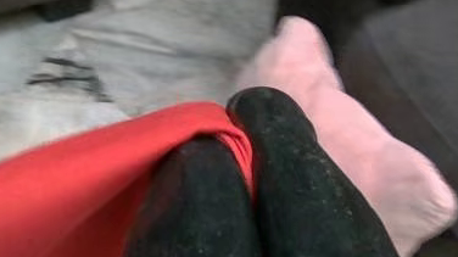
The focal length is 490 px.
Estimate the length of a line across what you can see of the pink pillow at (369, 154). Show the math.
Physical size ≈ 38.6 cm
Edges: (265, 45), (442, 230)
Apparent size = sqrt((442 - 265)^2 + (230 - 45)^2) = 256 px
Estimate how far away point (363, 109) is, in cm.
74.8
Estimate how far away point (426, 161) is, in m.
0.673
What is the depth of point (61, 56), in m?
1.176
